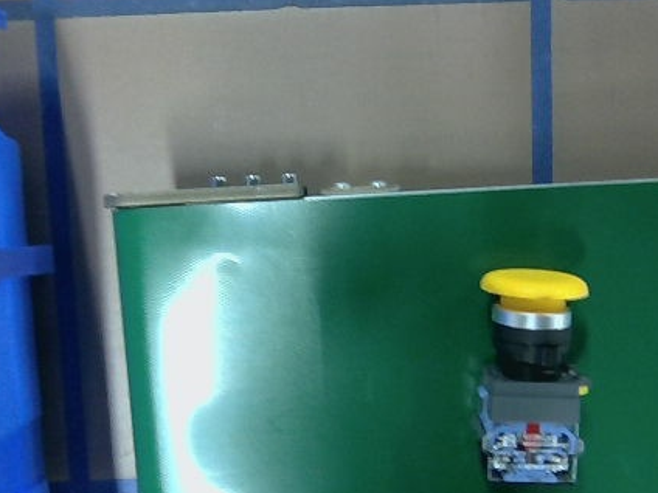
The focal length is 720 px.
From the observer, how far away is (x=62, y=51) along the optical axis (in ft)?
1.184

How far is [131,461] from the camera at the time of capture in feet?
1.213

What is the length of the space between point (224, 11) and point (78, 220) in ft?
0.411

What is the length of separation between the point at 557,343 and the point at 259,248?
0.407 feet

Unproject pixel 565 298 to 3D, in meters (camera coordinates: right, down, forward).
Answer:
(0.093, 0.020, 0.279)

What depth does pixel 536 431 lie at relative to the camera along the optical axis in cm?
27.3

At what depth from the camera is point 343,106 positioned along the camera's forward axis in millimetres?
356

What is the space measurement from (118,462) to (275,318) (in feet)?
0.462

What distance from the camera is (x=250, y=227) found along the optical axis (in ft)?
0.960

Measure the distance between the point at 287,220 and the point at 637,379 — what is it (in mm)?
157

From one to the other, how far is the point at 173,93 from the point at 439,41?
132 millimetres

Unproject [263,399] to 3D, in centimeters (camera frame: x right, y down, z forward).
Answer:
(-2.7, 6.3, 29.6)

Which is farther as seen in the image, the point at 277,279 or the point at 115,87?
the point at 115,87

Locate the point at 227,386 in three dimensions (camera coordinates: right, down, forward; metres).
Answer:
(-0.042, 0.058, 0.296)

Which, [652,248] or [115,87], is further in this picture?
[115,87]

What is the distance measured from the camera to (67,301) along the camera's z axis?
14.45 inches

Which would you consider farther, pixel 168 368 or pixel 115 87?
pixel 115 87

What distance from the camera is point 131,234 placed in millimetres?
294

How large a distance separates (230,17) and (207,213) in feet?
0.381

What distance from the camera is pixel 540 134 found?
0.352m

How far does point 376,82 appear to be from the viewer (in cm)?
35.5
